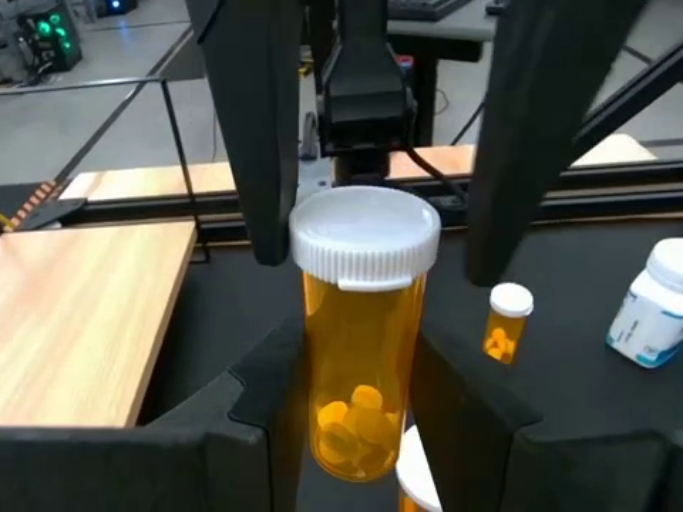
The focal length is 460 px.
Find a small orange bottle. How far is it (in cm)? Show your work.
Location: (508, 326)
Endpoints: (488, 318), (524, 327)
Span in the image = sqrt((524 - 488)^2 + (327 - 318)^2) = 37 px
True span: about 2.4 cm
Distance = focal length * true span / span in the image = 460 * 2.4 / 37 = 29.8 cm
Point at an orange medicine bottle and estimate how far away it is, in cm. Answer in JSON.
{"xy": [360, 354], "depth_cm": 8.4}
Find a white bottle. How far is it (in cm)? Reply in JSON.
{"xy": [665, 302], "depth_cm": 29.3}
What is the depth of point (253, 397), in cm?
6.6
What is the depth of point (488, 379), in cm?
7.2
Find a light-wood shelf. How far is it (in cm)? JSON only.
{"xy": [40, 313], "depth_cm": 35.2}
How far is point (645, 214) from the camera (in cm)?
45.3
